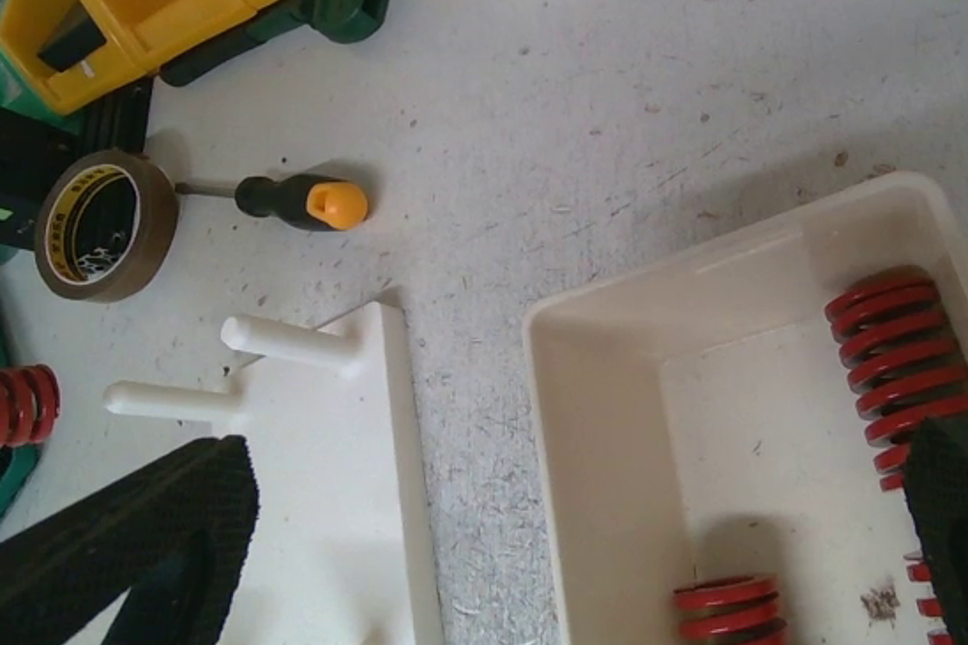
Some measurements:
Quick one: lateral offset from the jaws to the large red spring at column 29, row 389? Reply in plain English.
=> 20.2 cm to the left, more or less.
Left or right: which way must the jaws travel to line up with the screwdriver at column 308, row 202? Reply in plain English.
=> The screwdriver at column 308, row 202? left.
Along the direction of approach, how far does the screwdriver at column 308, row 202 lie ahead of the tips? Reply in plain English.
=> That'd be 22.2 cm.
Robot, how far forward along the gripper's axis is the large red spring at column 29, row 389 from your fingertips? Reply in plain English.
=> About 12.5 cm, forward only.
